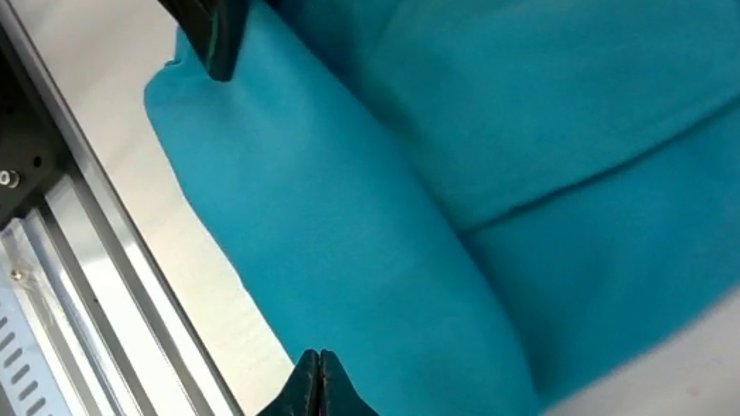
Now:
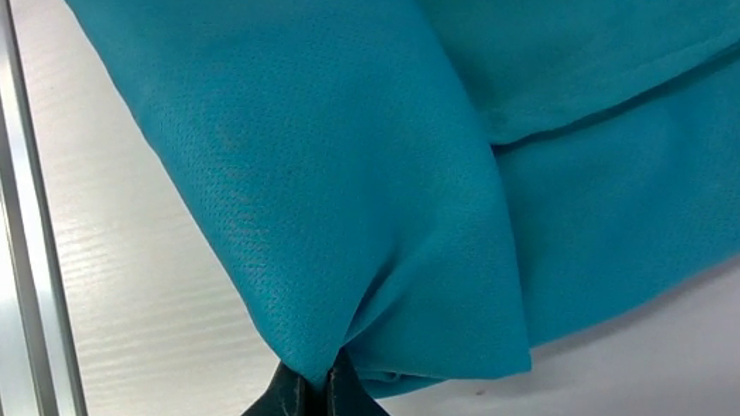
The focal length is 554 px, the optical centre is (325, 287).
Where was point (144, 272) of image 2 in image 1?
hidden
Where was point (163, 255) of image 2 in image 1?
hidden
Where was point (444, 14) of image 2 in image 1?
[516, 87]
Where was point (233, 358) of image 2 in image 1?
out of view
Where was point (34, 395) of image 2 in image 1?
out of view
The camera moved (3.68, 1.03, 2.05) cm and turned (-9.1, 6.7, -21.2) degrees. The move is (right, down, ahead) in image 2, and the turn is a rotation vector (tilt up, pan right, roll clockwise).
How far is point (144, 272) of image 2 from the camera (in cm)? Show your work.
Same point in image 1: hidden, so can't triangulate
Estimated depth ≈ 22.5 cm
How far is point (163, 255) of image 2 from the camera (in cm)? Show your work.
Same point in image 1: hidden, so can't triangulate
Estimated depth ≈ 22.3 cm
